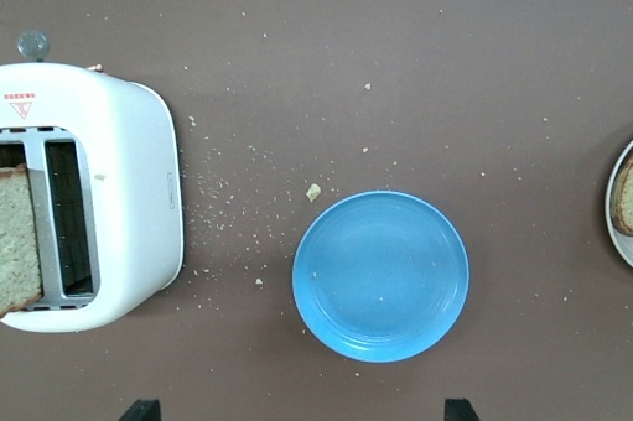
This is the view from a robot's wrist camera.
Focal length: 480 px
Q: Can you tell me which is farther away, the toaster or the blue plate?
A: blue plate
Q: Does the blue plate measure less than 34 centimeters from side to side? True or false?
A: true
